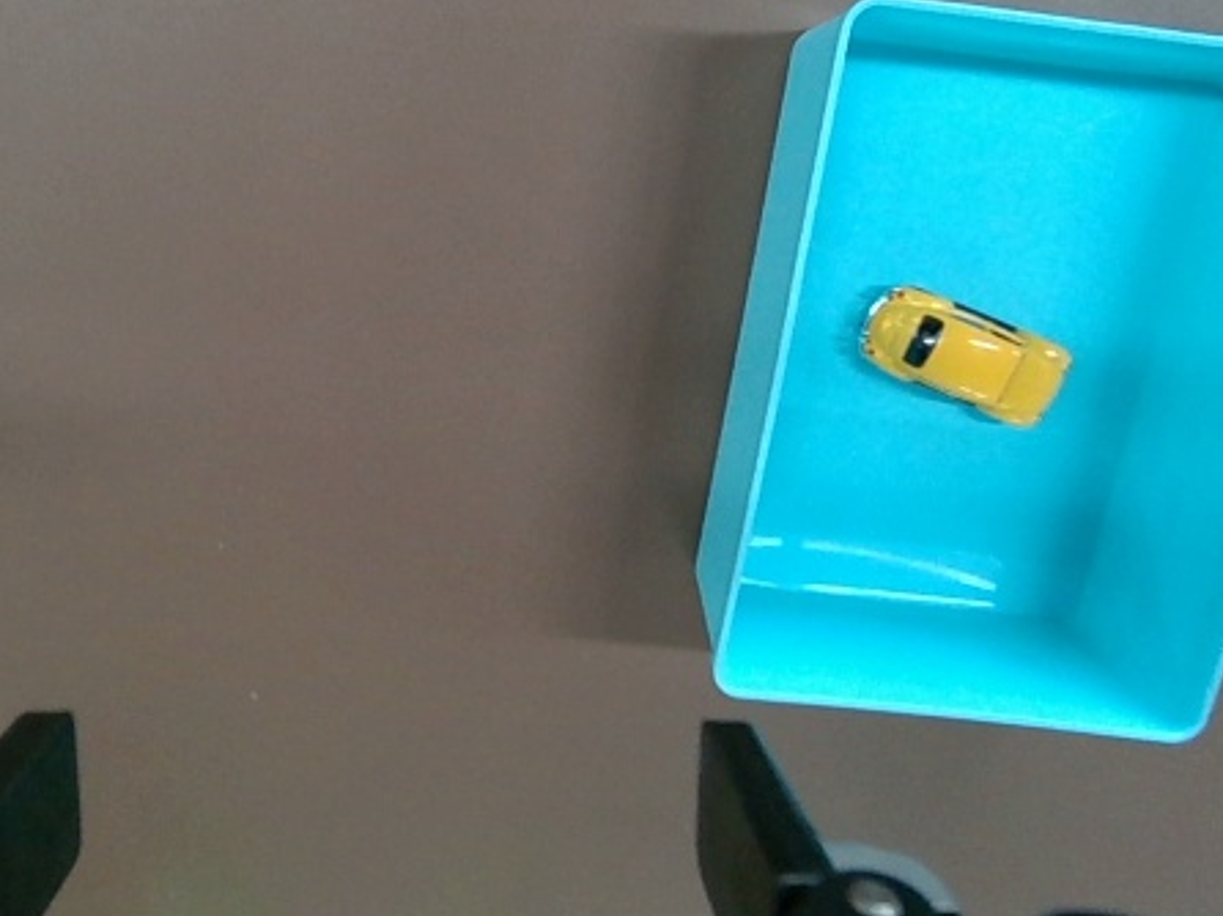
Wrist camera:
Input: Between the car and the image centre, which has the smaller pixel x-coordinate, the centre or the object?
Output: The centre.
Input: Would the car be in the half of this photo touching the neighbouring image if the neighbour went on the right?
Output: Yes.
